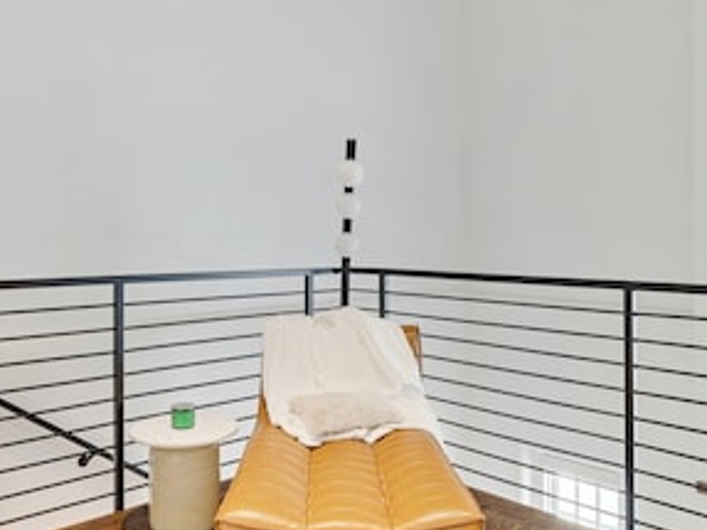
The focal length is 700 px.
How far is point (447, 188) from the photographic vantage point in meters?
5.23

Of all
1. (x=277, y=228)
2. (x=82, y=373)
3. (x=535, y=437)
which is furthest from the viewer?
(x=535, y=437)

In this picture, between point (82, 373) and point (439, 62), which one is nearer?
point (82, 373)

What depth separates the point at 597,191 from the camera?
4568 mm

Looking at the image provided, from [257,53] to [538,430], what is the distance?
312cm

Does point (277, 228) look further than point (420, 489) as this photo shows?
Yes

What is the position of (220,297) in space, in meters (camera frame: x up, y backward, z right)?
(-0.18, -3.93, -0.77)

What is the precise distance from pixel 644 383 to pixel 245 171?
275 cm

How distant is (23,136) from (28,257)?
57 cm

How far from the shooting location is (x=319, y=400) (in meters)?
2.56

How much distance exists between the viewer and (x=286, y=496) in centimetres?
205

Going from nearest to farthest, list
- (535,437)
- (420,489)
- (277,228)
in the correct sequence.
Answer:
(420,489) → (277,228) → (535,437)

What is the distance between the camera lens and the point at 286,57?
420 cm

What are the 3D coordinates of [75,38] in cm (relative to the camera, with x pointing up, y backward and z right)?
(112, -333, -138)

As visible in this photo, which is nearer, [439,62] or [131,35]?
[131,35]

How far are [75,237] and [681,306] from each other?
3.41 metres

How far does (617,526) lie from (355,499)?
3371mm

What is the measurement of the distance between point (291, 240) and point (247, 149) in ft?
2.05

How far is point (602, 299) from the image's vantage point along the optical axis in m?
4.59

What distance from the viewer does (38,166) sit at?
127 inches

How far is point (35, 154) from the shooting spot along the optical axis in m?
3.22

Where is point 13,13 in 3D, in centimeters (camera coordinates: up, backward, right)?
(118, -314, -160)

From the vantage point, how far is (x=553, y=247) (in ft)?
15.8
